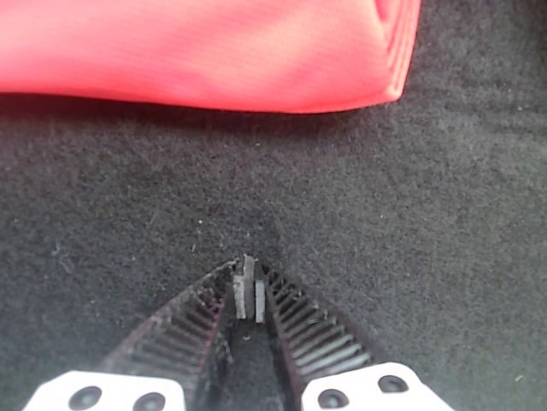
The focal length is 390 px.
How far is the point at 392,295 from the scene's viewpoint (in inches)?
4.87

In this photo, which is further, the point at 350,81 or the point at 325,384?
the point at 350,81

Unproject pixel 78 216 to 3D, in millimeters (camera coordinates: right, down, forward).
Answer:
(-60, 5, 122)

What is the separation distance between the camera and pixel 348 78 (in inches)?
3.84

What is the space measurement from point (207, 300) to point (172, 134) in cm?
5.2

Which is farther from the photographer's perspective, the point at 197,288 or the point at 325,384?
the point at 197,288

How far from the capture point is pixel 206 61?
0.10 meters

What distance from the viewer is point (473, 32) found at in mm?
117

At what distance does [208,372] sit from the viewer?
8.2 centimetres

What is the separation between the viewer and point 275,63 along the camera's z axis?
97mm

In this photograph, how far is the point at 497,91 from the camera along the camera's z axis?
118mm

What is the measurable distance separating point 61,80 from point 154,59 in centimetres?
2.6

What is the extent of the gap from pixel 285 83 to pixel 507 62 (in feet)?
0.23

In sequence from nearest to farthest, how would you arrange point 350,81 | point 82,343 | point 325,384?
point 325,384
point 350,81
point 82,343

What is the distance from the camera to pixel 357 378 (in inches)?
2.98

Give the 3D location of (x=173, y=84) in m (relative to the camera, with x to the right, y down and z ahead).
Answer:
(-0.025, -0.030, 0.102)

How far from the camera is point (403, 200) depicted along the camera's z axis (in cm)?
12.2

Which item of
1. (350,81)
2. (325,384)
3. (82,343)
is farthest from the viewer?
(82,343)

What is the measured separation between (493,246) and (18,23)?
0.15 metres

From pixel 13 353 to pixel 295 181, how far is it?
107 millimetres

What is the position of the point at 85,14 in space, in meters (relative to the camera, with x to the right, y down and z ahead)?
(-0.044, -0.044, 0.093)

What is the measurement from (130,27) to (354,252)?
8.8 cm
